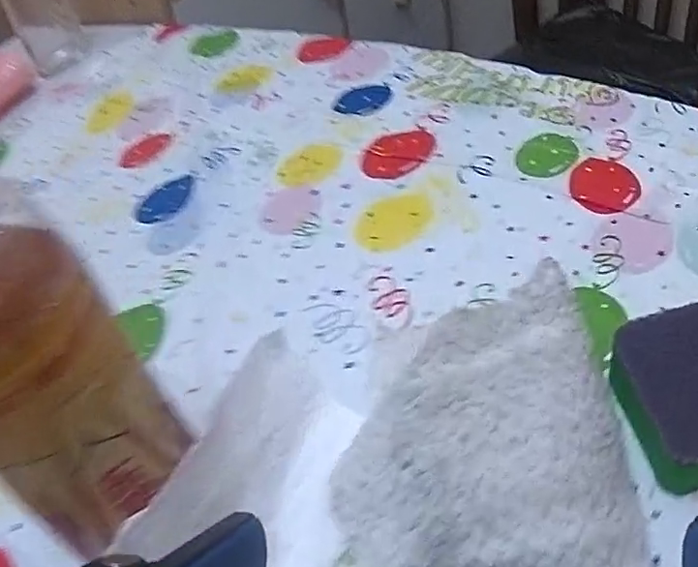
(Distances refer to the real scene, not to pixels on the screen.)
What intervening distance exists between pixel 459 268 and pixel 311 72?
0.804 ft

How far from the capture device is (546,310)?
0.861ft

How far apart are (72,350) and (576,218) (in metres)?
0.270

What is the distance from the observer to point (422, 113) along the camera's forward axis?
0.459 m

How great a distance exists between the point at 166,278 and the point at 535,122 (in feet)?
0.780

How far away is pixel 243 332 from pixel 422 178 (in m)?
0.138

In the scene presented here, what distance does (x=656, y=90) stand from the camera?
33.06 inches

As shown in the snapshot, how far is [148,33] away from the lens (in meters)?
0.656

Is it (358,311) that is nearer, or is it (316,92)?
(358,311)

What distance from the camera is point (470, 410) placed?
252mm

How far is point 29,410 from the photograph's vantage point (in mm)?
184

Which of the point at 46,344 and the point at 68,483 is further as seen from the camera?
the point at 68,483

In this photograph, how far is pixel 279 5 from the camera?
822 millimetres

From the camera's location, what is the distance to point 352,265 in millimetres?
374

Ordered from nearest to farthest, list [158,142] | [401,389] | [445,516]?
1. [445,516]
2. [401,389]
3. [158,142]

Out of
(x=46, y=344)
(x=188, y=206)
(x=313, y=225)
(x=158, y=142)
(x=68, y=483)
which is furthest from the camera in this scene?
(x=158, y=142)

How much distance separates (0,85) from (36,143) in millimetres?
109

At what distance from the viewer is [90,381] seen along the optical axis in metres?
0.196

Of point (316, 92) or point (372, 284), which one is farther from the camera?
point (316, 92)

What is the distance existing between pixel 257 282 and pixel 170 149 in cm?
16.6

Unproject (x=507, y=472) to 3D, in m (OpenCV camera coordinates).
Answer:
(0.053, 0.064, 0.235)

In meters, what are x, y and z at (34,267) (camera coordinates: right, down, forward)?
(-0.084, -0.006, 0.180)

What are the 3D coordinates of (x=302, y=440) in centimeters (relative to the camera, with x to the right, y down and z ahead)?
(-2.0, 6.5, 29.8)
